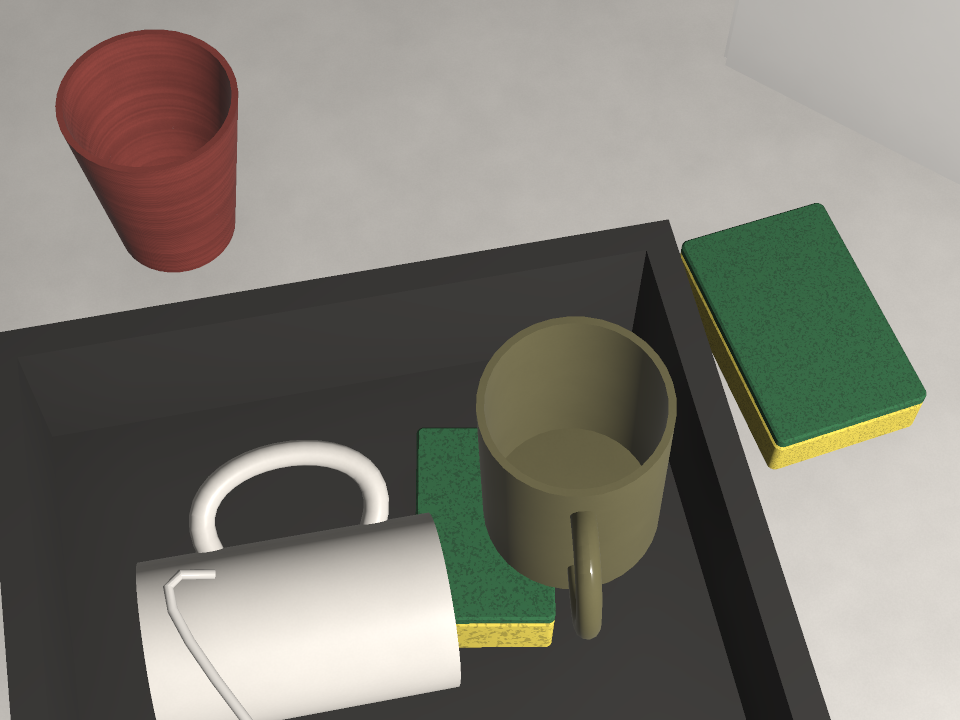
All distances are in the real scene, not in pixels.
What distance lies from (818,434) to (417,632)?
0.224m

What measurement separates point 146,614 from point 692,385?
24.3cm

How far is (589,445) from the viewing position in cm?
72.4

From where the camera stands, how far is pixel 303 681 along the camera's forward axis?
62.3 cm

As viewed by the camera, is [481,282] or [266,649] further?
[481,282]

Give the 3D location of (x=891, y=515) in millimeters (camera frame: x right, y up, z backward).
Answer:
(185, -70, -759)

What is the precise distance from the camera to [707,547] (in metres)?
0.722

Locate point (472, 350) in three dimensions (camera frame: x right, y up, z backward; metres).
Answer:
(-0.003, 0.004, -0.782)

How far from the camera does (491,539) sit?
0.707 meters

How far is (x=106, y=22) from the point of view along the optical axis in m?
0.897

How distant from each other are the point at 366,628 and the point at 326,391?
184mm

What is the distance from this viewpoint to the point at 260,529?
2.453 ft

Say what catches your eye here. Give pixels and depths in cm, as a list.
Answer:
- mug [301, 605]: 62.1 cm
- sponge [800, 336]: 77.1 cm

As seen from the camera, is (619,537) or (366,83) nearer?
(619,537)

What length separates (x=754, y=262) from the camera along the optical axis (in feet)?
2.595

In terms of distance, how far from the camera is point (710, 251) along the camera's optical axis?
79.4cm

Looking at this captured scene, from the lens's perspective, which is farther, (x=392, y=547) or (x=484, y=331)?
(x=484, y=331)

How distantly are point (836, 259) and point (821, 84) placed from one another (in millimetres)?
112
